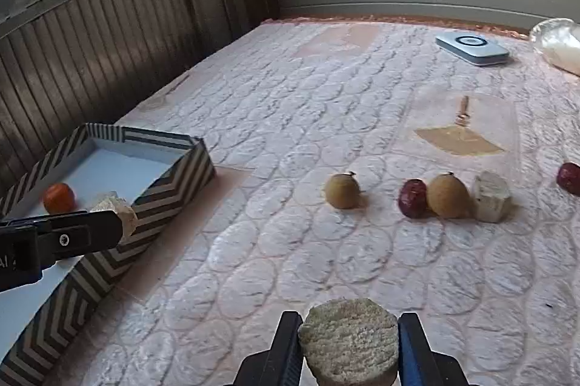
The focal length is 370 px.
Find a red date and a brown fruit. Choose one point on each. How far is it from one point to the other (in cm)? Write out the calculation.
Red date: pixel (413, 197), depth ≈ 22.9 cm
Brown fruit: pixel (342, 190), depth ≈ 23.7 cm
Difference in the image plane ≈ 4.4 cm
Depth difference = 23.7 − 22.9 = 0.8 cm
Distance = √(difference in the image plane² + depth difference²) = √(4.4² + 0.8²) = 4.5 cm
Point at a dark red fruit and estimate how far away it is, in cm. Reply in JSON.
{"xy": [574, 178], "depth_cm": 22.5}
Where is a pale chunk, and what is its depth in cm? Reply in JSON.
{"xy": [491, 197], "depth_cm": 21.5}
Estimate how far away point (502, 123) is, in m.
0.30
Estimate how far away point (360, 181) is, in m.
0.27
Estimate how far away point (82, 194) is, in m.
0.31
